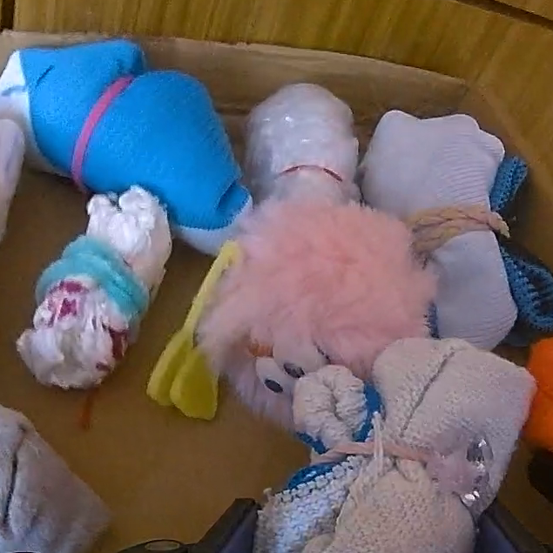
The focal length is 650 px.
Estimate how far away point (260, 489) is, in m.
0.17
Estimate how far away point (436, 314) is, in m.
0.20
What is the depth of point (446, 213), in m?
0.20
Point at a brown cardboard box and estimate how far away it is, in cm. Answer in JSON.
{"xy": [168, 474], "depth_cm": 16.1}
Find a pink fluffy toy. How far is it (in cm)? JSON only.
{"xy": [323, 285], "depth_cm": 15.1}
